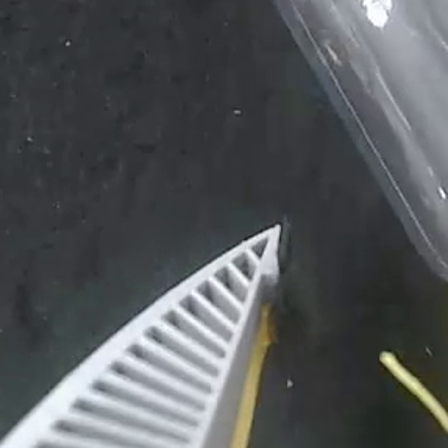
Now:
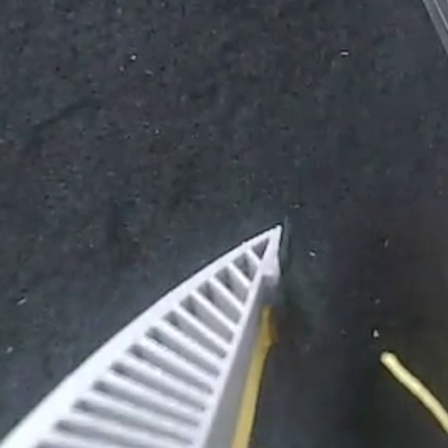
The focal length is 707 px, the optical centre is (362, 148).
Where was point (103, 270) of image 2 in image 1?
[13, 354]
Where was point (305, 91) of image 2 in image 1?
[203, 152]
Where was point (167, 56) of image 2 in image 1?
[64, 134]
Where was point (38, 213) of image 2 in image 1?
out of view
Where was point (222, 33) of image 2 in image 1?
[117, 105]
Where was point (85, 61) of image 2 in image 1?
out of view
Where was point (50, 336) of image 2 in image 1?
out of view
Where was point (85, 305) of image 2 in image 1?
out of view
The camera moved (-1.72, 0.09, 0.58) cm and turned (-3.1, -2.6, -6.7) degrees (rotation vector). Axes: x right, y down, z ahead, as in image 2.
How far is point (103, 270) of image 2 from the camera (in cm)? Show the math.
Same point in image 1: (13, 354)
Lens distortion: small
Corrected for the turn = (13, 354) rotated by (3.1, 2.6, 6.7) degrees = (37, 271)
Disparity in x = 37 − 103 = -66 px
Pixels from centre = 37 − 362 = -325 px
Depth = (focal length × move right − pixels from centre × move ahead) ÷ disparity = (707 × (-1.72) − (-325) × 0.58) ÷ (-66) = (-1216.04 − (-188.5)) ÷ (-66) = -1027.54 ÷ (-66) = 15.6 cm
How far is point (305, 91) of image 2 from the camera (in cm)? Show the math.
Same point in image 1: (203, 152)
Lens distortion: small
Corrected for the turn = (203, 152) rotated by (3.1, 2.6, 6.7) degrees = (239, 97)
Disparity in x = 239 − 305 = -66 px
Pixels from centre = 239 − 362 = -123 px
Depth = (focal length × move right − pixels from centre × move ahead) ÷ disparity = (707 × (-1.72) − (-123) × 0.58) ÷ (-66) = (-1216.04 − (-71.34)) ÷ (-66) = -1144.7 ÷ (-66) = 17.3 cm
